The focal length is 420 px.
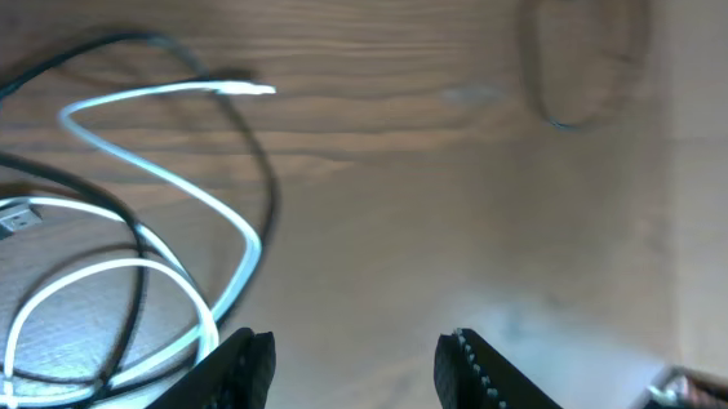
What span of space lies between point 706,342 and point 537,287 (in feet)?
1.637

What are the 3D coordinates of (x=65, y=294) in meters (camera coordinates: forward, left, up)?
(0.204, 0.149, -0.045)

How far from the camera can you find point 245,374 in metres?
0.084

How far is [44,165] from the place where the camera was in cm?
19.8

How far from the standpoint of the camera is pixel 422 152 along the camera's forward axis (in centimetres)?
35.1

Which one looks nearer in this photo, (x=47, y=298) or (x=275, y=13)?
(x=47, y=298)

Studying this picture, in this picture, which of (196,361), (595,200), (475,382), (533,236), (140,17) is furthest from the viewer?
(595,200)

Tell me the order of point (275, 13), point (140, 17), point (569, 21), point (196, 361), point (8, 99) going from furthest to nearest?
point (569, 21) → point (275, 13) → point (196, 361) → point (140, 17) → point (8, 99)

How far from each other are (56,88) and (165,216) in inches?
3.18

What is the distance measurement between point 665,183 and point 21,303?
0.835 metres

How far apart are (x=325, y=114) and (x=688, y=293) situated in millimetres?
767

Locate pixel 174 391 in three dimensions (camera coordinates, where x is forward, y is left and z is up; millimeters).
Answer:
(64, 30, -29)

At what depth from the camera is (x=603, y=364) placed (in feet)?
1.892

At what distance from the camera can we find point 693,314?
73.3 cm

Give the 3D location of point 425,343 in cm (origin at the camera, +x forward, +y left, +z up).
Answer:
(36.1, -5.2, -12.0)

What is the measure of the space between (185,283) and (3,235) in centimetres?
8.6

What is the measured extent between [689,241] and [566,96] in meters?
0.433

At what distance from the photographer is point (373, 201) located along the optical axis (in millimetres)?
322

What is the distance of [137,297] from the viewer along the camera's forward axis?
224mm

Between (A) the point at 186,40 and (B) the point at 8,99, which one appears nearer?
(B) the point at 8,99

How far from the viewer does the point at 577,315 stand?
52.6 centimetres

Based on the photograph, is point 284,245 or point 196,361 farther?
point 284,245

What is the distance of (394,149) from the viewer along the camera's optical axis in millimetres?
332
